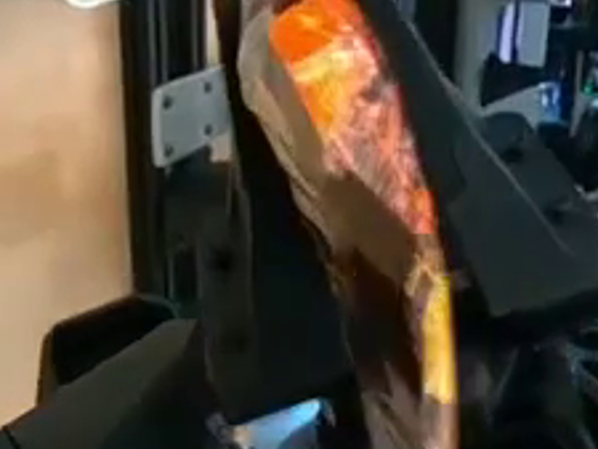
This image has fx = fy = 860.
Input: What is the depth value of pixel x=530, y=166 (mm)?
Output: About 192mm.
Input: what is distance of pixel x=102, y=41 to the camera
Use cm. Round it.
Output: Approximately 50cm.
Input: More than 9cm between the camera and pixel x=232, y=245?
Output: yep
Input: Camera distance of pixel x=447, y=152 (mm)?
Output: 168mm.
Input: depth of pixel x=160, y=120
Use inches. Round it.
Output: Pixel x=160, y=120 sits about 21in away.
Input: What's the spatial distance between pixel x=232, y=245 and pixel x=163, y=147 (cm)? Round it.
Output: approx 35cm
